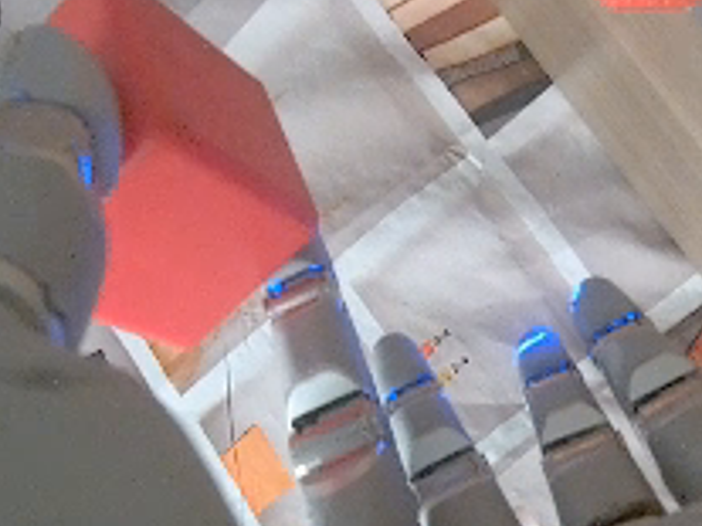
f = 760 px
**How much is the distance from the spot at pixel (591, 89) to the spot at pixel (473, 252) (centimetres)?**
14.0 centimetres

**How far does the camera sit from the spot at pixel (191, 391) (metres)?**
0.629 metres

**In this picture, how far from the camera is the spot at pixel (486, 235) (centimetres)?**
57.9 centimetres

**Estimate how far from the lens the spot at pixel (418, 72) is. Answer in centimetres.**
63.3 centimetres

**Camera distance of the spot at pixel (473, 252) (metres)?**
0.579 metres

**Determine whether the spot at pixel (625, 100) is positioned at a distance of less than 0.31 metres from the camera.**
no

